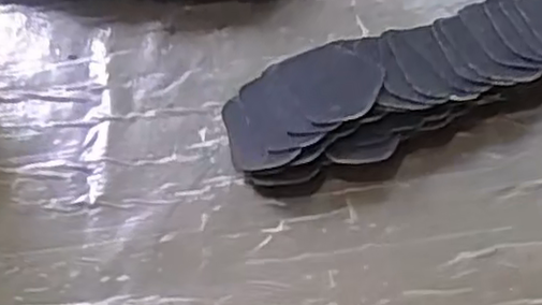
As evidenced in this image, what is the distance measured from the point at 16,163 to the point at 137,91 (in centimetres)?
7.7

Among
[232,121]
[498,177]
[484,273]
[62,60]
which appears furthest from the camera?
[62,60]

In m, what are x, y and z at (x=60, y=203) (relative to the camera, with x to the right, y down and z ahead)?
(-0.108, 0.026, 0.400)

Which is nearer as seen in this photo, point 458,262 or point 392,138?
point 458,262

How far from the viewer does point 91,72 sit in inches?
18.05

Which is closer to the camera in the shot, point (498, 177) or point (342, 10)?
point (498, 177)

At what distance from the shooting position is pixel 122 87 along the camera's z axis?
0.447 m

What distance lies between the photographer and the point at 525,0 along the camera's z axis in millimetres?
443

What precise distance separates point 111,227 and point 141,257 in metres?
0.026

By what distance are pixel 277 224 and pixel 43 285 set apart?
0.373 feet

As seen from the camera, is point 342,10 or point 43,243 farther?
point 342,10

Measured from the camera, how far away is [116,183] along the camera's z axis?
402mm

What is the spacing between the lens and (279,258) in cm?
36.0

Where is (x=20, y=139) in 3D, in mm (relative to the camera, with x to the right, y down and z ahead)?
(-139, -8, 433)

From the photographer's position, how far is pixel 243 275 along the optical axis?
1.171ft

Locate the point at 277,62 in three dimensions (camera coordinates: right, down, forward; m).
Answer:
(0.004, -0.051, 0.433)

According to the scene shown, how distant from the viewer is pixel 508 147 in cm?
38.6

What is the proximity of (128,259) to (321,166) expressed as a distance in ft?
0.342

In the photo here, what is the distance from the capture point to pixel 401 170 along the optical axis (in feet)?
1.258

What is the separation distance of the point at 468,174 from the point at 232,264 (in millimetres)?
127

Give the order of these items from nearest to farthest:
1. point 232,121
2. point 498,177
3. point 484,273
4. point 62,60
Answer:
point 484,273 → point 498,177 → point 232,121 → point 62,60

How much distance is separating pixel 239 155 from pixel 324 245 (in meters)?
0.069

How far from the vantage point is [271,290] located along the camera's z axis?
0.348 metres
